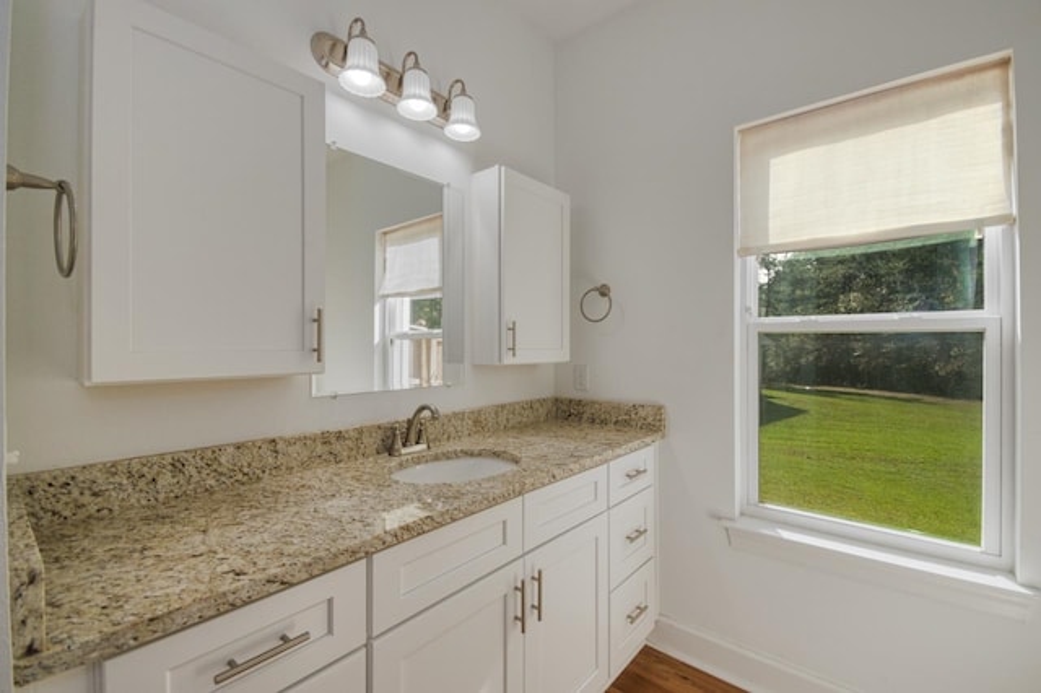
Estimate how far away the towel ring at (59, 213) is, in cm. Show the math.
Opposite edges: (7, 164), (73, 270)
Real size ≈ 21.6 cm
Apparent size = √((73 − 7)² + (270 − 164)²) = 125 px
Focal length ≈ 470 px
Distance from the camera = focal length × real size ÷ apparent size = 470 × 21.6 ÷ 125 = 81.2 cm
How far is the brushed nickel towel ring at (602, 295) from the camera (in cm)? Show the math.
Opposite edges: (596, 284), (596, 323)
Real size ≈ 18.1 cm
Apparent size = 323 − 284 = 39 px
Distance from the camera = focal length × real size ÷ apparent size = 470 × 18.1 ÷ 39 = 218.1 cm
